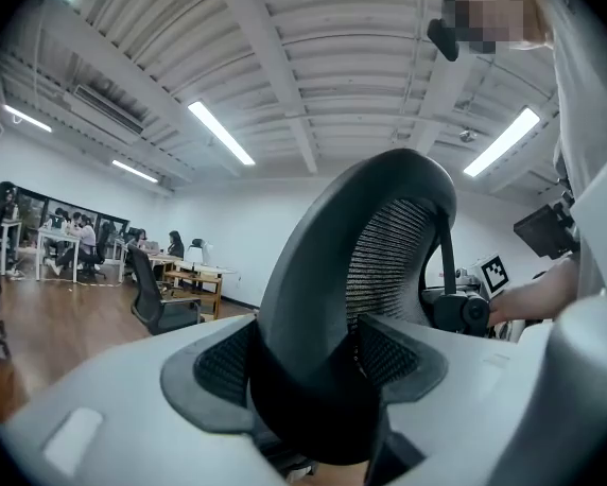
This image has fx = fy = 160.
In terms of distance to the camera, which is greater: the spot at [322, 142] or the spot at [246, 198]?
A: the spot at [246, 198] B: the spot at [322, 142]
A
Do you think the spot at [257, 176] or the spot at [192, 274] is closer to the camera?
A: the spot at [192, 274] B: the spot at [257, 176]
A
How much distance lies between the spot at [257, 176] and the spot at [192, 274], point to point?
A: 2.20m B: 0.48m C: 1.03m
A
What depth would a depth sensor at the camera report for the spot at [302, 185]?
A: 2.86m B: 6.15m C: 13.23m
A
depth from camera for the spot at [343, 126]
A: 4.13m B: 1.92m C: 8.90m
B
